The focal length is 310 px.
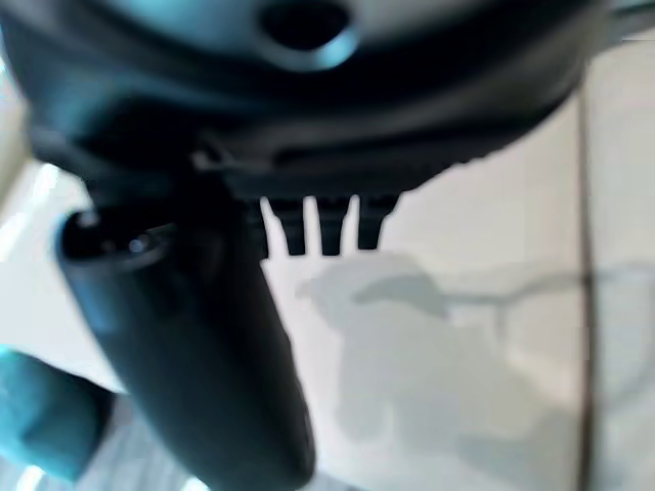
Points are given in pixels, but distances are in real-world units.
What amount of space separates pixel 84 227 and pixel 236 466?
0.075m

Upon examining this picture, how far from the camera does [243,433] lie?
0.084 m

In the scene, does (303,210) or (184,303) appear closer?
(184,303)

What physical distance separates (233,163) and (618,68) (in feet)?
0.835

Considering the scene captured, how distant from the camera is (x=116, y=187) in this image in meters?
0.060

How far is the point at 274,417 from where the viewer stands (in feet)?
0.290

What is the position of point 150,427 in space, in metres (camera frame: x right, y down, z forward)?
(-0.046, 0.044, 0.080)

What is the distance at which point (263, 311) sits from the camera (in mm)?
80

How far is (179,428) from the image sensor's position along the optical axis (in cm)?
7.8

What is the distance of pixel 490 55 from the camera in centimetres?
4.5

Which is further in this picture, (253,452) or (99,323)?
(253,452)

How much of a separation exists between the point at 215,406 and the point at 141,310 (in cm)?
3.2

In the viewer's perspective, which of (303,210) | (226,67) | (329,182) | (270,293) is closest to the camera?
(226,67)

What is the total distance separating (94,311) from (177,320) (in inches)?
0.60

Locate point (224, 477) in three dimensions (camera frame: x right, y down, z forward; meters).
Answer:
(-0.030, 0.064, 0.090)

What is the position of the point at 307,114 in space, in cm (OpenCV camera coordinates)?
(-0.3, -2.3, 4.9)

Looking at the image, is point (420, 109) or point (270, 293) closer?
point (420, 109)

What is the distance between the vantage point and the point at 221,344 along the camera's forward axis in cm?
7.1

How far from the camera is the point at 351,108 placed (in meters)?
0.049

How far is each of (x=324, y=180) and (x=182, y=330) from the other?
0.044 m

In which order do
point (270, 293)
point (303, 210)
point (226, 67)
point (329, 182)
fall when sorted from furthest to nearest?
point (303, 210)
point (270, 293)
point (329, 182)
point (226, 67)

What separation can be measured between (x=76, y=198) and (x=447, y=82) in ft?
2.343

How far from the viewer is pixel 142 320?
0.062 metres
